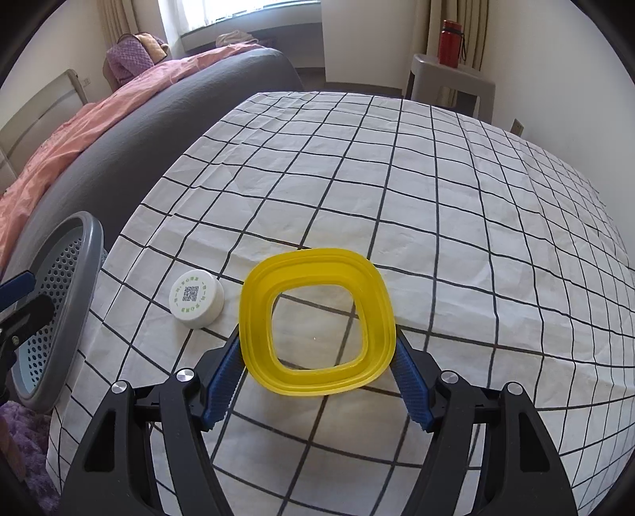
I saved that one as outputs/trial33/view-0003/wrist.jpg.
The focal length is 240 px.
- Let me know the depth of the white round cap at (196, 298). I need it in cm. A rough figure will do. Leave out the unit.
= 14
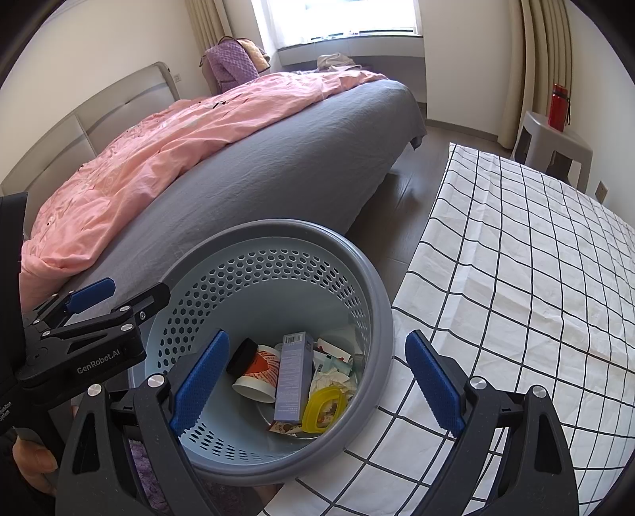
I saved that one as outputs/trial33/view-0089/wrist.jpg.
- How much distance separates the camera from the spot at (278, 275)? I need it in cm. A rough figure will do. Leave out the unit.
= 32
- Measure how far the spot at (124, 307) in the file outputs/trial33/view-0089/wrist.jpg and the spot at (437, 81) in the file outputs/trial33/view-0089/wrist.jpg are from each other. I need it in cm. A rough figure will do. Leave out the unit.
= 201
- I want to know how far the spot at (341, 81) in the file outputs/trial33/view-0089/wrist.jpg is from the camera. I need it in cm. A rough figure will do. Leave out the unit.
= 64
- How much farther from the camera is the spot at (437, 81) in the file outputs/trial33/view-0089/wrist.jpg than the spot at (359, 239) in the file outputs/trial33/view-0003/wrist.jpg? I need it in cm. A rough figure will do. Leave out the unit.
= 105
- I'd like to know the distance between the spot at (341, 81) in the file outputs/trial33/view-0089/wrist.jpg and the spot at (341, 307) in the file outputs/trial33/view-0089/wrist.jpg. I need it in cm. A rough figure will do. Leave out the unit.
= 74
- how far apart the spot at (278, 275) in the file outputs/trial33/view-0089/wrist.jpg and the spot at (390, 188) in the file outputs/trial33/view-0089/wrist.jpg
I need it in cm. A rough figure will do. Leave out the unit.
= 96
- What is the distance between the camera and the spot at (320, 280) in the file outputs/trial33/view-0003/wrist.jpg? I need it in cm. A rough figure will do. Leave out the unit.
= 13
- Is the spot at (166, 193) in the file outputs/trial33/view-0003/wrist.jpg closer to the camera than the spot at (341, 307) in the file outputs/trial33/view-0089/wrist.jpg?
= yes
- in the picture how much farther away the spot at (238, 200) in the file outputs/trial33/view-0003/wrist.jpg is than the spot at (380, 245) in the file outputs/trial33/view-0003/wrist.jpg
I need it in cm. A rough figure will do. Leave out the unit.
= 3
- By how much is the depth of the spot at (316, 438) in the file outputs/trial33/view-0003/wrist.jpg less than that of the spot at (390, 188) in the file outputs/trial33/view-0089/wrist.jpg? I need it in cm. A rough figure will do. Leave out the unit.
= 100
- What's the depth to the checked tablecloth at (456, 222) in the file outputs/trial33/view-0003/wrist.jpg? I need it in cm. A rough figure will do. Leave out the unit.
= 17
